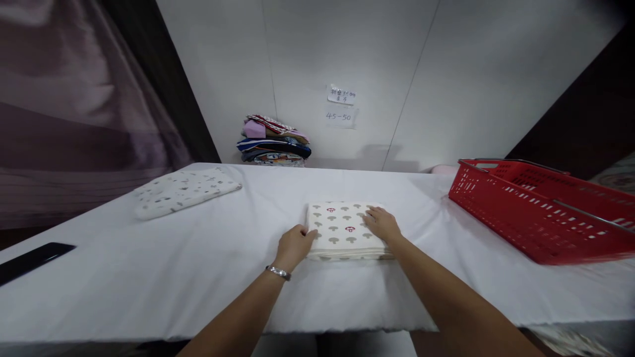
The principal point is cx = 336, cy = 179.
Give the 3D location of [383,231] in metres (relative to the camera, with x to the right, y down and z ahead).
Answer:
(0.135, 0.198, 0.439)

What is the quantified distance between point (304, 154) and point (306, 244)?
0.851 metres

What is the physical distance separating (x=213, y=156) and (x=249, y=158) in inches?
23.43

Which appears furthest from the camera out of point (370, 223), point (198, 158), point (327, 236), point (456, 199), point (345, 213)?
point (198, 158)

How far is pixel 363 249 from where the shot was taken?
40.6 cm

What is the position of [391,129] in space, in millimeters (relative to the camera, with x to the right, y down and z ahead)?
(501, -595, 1403)

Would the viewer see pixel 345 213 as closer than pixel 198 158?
Yes

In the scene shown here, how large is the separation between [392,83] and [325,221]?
1.378 m

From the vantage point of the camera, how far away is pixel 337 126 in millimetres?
1297

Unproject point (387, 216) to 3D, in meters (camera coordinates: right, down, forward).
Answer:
(0.156, 0.152, 0.473)

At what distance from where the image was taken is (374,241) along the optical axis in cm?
42.7

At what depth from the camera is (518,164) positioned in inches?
26.38

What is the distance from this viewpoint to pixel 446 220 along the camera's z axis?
58.0cm

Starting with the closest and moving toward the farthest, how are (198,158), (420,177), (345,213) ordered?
(345,213)
(420,177)
(198,158)

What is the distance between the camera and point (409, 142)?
58.86 inches

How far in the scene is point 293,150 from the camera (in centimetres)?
104.3

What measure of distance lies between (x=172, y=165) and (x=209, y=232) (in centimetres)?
132.8

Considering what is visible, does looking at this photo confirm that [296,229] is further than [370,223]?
No

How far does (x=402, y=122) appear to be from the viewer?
1.378 metres

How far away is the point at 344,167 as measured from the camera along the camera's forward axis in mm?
1546

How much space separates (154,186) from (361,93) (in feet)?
4.543

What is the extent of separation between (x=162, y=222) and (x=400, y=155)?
5.574 ft

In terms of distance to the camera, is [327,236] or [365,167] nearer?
[327,236]
